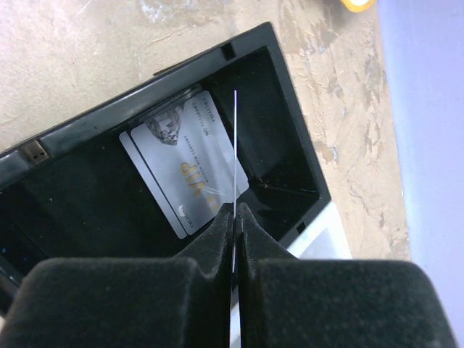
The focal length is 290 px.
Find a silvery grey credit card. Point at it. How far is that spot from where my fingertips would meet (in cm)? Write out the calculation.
Where the fingertips would meet: at (234, 208), depth ≈ 15.0 cm
Silvery grey credit card: at (181, 151), depth ≈ 19.6 cm
Ahead = object depth - fingertip depth = 19.6 - 15.0 = 4.6 cm
Right of the fingertips ≈ -3.7 cm
Down from the fingertips ≈ -3.4 cm
Distance = √(ahead² + right² + down²) = √(4.6² + (-3.7)² + (-3.4)²) = 6.8 cm
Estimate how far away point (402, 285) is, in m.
0.03
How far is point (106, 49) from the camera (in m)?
0.17
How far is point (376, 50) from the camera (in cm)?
35.0
